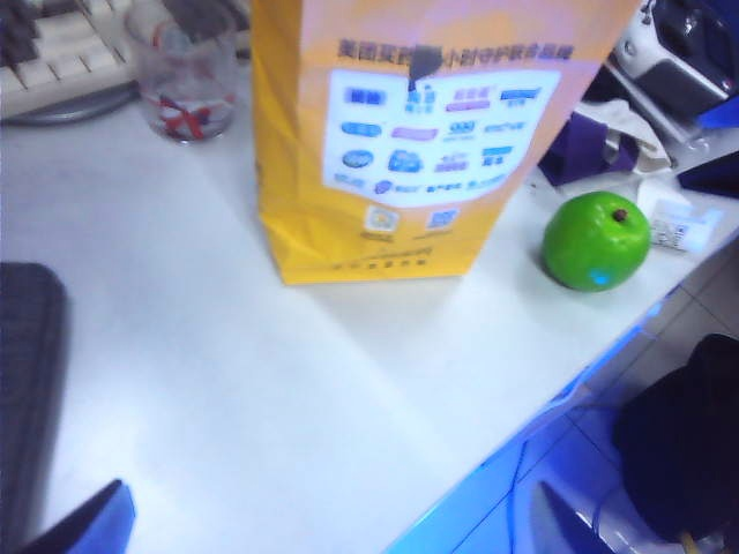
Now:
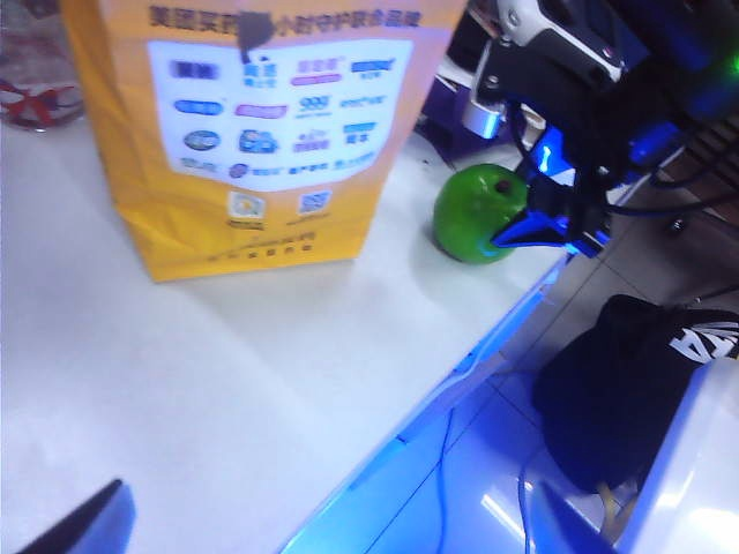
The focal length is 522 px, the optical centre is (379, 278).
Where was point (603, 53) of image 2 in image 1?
[722, 85]
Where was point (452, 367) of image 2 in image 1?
[557, 390]
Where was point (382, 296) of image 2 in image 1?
[489, 313]
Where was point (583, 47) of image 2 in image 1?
[702, 78]
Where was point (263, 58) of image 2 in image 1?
[427, 86]
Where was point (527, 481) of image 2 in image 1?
[601, 522]
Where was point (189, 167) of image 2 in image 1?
[340, 183]
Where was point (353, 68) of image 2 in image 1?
[502, 96]
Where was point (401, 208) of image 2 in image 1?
[508, 230]
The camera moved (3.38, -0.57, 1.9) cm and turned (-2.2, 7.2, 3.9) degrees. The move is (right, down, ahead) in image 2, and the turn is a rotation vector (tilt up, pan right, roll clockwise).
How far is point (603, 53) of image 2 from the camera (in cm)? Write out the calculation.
Match in image 1: (722, 85)
Lens distortion: small
Without the rotation = (722, 85) rotated by (2.2, -7.2, -3.9) degrees = (626, 56)
Shift in x = 626 − 603 = 23 px
Pixels from centre = 626 − 379 = 247 px
Depth = (focal length × move right − pixels from centre × move ahead) / shift = (522 × 3.38 − 247 × 1.9) / 23 = (1764.36 − 469.3) / 23 = 1295.06 / 23 = 56.3 cm
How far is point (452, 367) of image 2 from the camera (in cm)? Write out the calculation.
Match in image 1: (557, 390)
Lens distortion: small
Without the rotation = (557, 390) rotated by (2.2, -7.2, -3.9) degrees = (492, 356)
Shift in x = 492 − 452 = 40 px
Pixels from centre = 492 − 379 = 113 px
Depth = (focal length × move right − pixels from centre × move ahead) / shift = (522 × 3.38 − 113 × 1.9) / 40 = (1764.36 − 214.7) / 40 = 1549.66 / 40 = 38.7 cm
